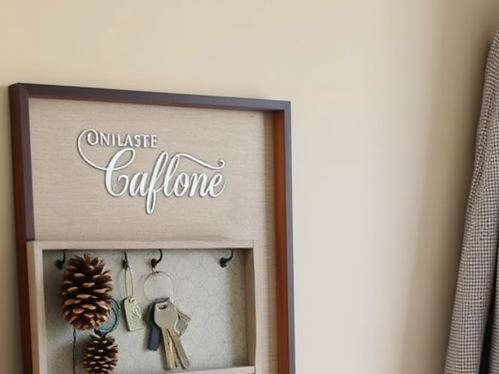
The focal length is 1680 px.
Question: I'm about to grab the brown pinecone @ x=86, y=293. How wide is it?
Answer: About 0.05 m across.

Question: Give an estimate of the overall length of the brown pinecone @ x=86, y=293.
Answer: 0.08 m end to end.

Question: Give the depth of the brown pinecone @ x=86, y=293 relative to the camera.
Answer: About 1.84 m from the camera.

